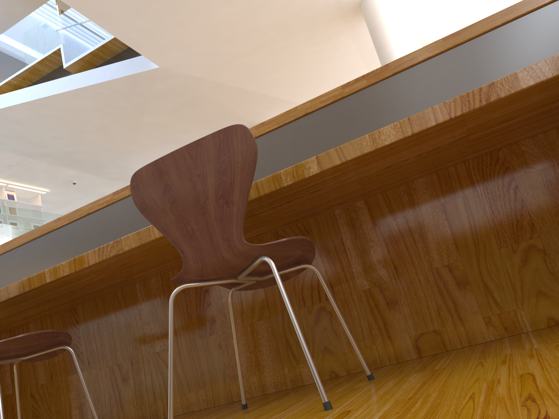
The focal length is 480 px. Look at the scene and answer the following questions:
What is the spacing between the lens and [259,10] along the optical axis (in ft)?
16.1

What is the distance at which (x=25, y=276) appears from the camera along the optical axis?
244 centimetres

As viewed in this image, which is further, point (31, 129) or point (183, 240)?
point (31, 129)

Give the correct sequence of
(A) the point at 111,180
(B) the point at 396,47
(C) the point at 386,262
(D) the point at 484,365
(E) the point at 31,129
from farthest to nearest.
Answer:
(A) the point at 111,180 > (E) the point at 31,129 > (B) the point at 396,47 > (C) the point at 386,262 > (D) the point at 484,365

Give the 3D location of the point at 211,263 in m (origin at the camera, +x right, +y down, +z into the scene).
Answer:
(-0.17, 0.13, 1.21)

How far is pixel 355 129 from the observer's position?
5.95 feet

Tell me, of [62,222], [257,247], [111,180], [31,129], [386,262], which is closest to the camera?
[257,247]

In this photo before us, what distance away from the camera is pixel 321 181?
4.55 feet

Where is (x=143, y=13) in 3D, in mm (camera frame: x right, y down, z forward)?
(-1299, -1875, 4637)

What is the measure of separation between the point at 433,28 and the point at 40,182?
27.9 feet

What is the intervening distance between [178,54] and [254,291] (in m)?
4.31

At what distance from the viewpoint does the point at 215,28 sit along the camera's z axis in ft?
16.7

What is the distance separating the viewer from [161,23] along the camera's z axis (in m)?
4.83

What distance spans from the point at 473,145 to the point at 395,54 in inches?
141

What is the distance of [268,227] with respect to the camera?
5.69 feet

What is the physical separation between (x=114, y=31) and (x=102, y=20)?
22 centimetres

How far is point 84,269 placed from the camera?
1.63 m

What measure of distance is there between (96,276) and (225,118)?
19.8 feet

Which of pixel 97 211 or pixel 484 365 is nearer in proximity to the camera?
pixel 484 365

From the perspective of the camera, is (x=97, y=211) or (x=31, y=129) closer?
(x=97, y=211)

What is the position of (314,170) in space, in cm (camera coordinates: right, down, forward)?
(10, -11, 132)

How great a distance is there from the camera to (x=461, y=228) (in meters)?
1.56

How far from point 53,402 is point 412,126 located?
198 cm
